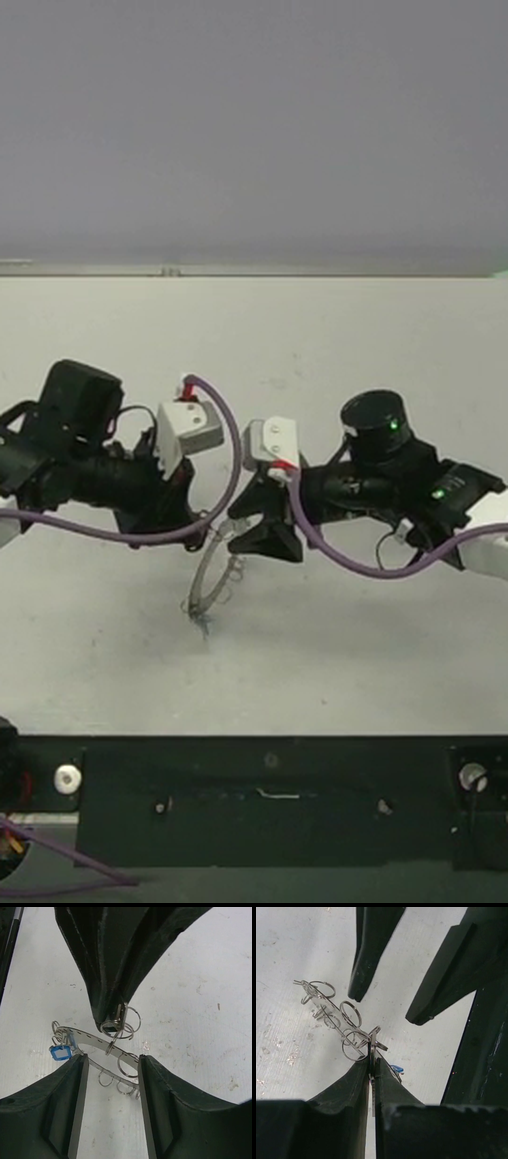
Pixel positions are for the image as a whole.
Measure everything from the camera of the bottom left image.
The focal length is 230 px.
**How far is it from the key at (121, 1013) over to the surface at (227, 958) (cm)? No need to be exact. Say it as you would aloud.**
thirty-five centimetres

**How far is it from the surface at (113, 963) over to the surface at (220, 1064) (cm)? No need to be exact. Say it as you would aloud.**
twenty-eight centimetres

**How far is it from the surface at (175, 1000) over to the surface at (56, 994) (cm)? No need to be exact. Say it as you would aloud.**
nineteen centimetres

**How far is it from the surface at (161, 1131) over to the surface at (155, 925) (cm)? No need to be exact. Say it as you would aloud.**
nine centimetres

